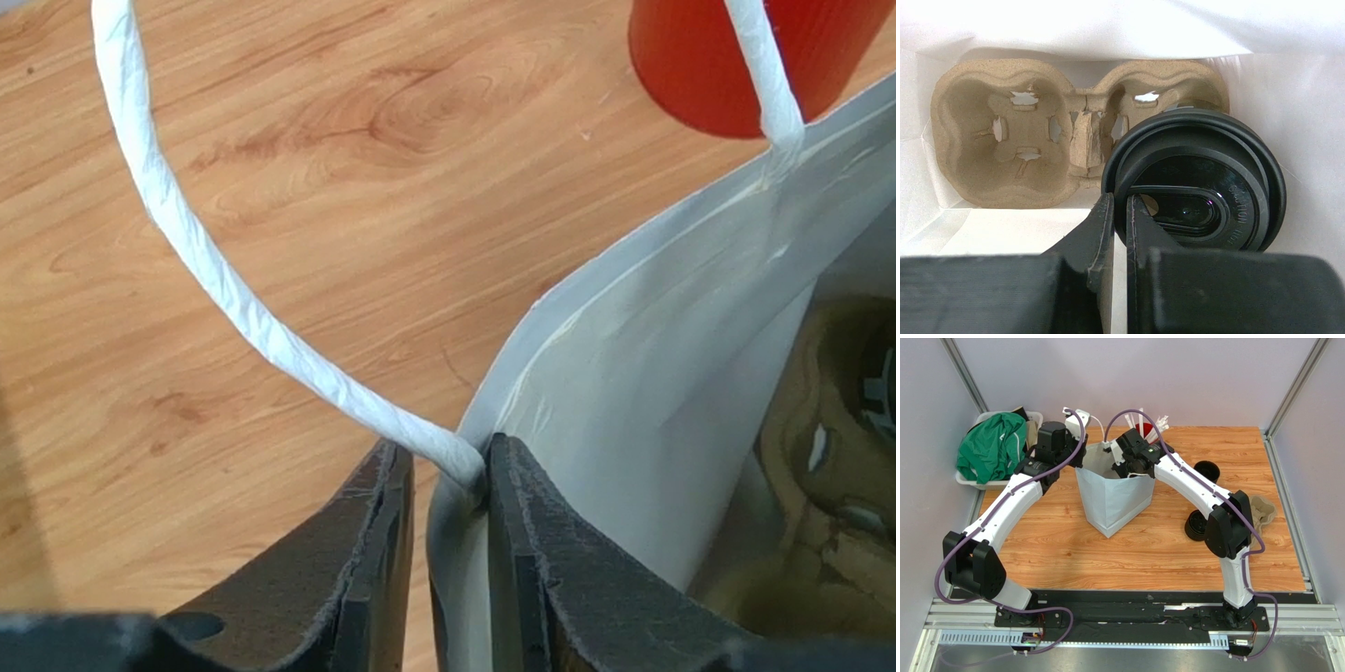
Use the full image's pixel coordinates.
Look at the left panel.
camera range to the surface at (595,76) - 43cm
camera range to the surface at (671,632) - 7cm
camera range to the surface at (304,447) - 40cm
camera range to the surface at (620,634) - 7cm
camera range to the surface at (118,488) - 40cm
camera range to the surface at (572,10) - 44cm
